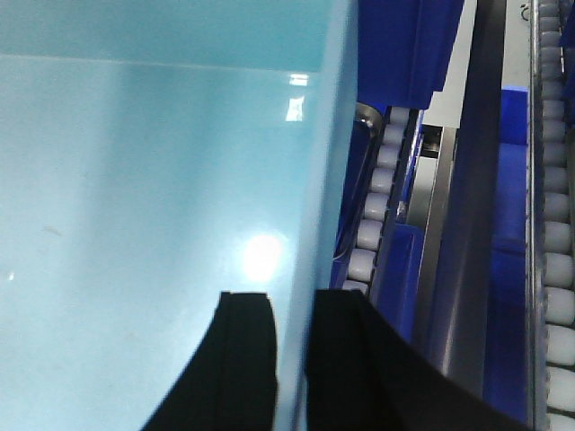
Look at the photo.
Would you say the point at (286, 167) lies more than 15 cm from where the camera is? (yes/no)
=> yes
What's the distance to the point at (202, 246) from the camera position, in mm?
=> about 213 mm
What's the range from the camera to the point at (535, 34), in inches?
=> about 24.3 in
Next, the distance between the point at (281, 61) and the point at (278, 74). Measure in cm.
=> about 0.7 cm
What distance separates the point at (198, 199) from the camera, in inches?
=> about 8.5 in
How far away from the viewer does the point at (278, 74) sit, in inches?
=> about 9.3 in
